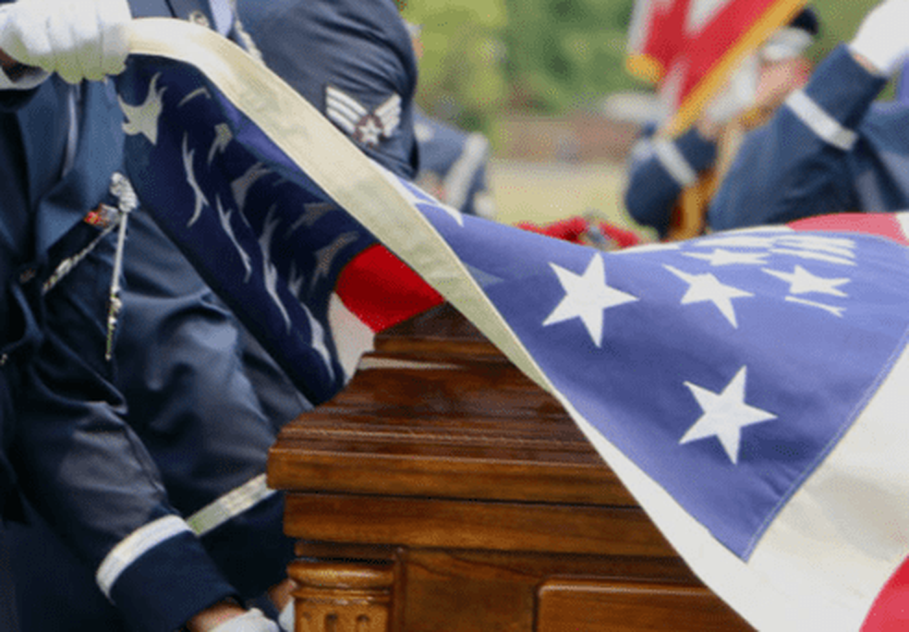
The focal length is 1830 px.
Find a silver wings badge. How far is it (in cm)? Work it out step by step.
Position in the image: (363, 117)
Endpoints: (326, 104), (396, 128)
Apparent span = sqrt((396 - 326)**2 + (128 - 104)**2) = 74 px
Real span ~ 9.3 cm
Distance from the camera = focal length * real span / apparent span = 1830 * 9.3 / 74 = 230.0 cm
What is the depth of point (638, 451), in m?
1.774
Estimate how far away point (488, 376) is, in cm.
191.2
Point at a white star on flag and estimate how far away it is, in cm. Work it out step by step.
Position in the image: (586, 298)
Endpoints: (560, 322), (603, 263)
Apparent span = sqrt((603 - 560)**2 + (322 - 263)**2) = 73 px
Real span ~ 7.2 cm
Distance from the camera = focal length * real span / apparent span = 1830 * 7.2 / 73 = 180.5 cm
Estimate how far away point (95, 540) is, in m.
1.992
